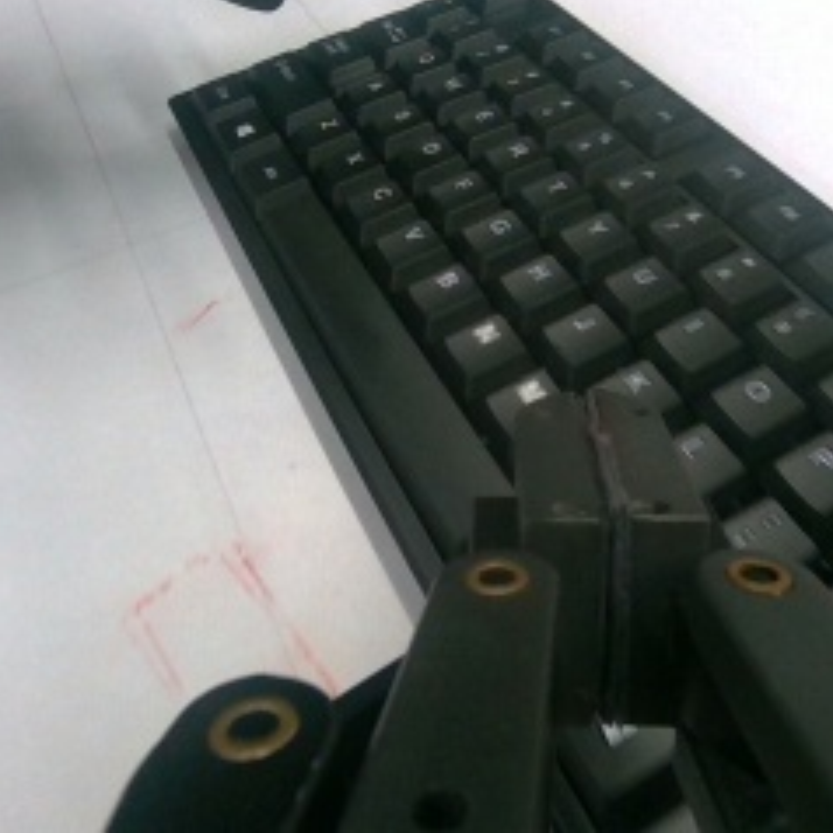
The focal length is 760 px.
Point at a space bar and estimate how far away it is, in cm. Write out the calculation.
Location: (446, 467)
Edges: (347, 384), (414, 346)
Apparent size = √((414 − 347)² + (384 − 346)²) = 77 px
Real size ≈ 1.6 cm
Distance = focal length × real size / apparent size = 760 × 1.6 / 77 = 15.8 cm
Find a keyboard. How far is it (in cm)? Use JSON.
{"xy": [523, 239], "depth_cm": 17.9}
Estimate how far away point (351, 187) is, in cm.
19.7
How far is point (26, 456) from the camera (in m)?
0.17
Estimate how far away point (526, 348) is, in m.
0.17
